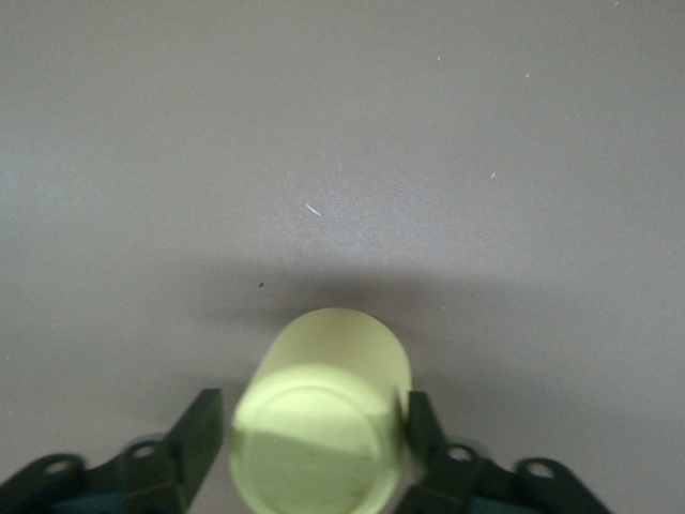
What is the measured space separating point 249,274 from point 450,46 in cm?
15.5

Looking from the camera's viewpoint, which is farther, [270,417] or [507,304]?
[507,304]

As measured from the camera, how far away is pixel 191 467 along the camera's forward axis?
0.122 metres

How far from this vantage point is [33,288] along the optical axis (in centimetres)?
22.2

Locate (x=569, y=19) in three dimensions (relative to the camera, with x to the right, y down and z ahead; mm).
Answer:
(113, -120, 207)

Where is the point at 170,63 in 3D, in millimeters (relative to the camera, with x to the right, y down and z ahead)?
(-93, -104, 219)

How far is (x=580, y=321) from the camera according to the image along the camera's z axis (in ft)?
0.669

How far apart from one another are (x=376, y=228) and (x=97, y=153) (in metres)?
0.154

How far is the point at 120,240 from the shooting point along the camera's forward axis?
0.718ft

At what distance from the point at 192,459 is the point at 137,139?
0.169 m

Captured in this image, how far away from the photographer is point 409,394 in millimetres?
146

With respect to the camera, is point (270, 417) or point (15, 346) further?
point (15, 346)

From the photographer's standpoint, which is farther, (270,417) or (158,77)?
(158,77)

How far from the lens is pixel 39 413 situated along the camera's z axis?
8.70 inches

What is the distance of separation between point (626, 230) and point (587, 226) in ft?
0.063

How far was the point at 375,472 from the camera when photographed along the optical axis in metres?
0.127

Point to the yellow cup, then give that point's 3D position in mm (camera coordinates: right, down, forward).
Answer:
(320, 412), at (-8, 47, 126)

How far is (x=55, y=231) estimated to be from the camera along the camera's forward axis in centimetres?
22.1
